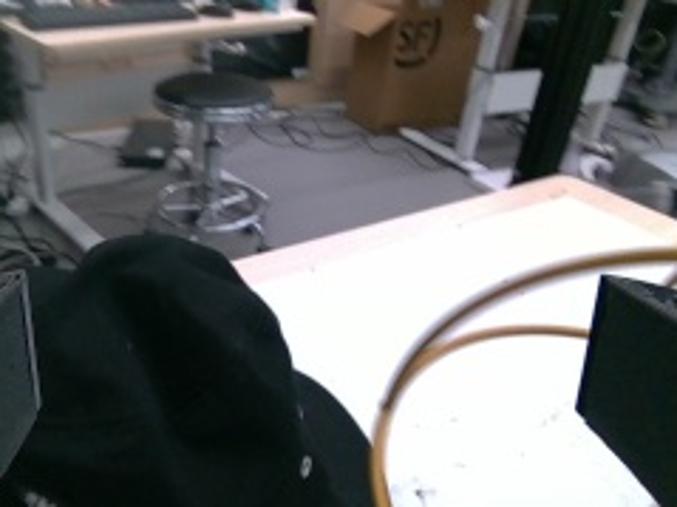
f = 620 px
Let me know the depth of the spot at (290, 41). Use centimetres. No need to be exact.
Approximately 296 centimetres.

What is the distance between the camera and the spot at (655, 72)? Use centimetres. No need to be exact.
Approximately 365 centimetres.

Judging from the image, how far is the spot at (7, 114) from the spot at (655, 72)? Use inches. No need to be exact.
Approximately 132 inches.

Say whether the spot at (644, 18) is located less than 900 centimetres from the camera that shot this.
Yes.

